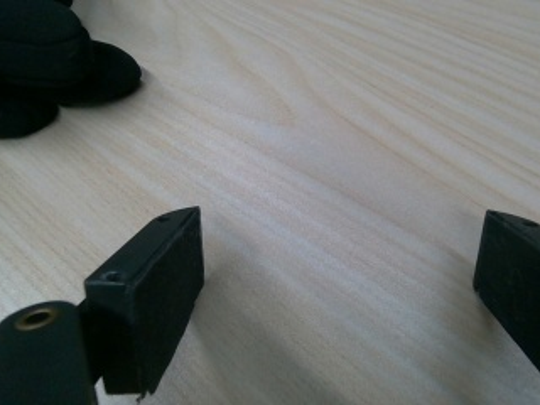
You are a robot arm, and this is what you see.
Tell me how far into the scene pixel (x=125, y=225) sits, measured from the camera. Approximately 117 millimeters.
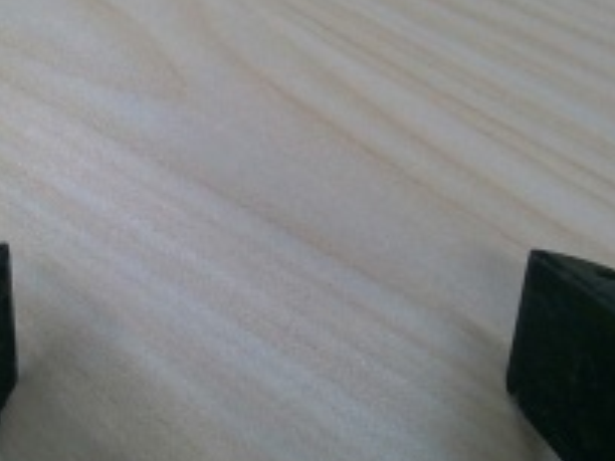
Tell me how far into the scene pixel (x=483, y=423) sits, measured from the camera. Approximately 105 millimeters.
